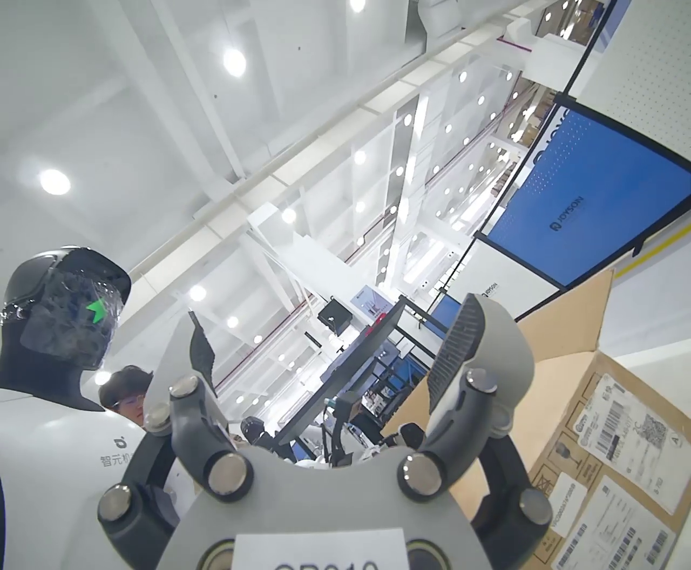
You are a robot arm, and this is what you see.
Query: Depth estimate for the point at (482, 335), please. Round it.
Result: Roughly 8 cm.
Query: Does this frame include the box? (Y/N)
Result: Y.
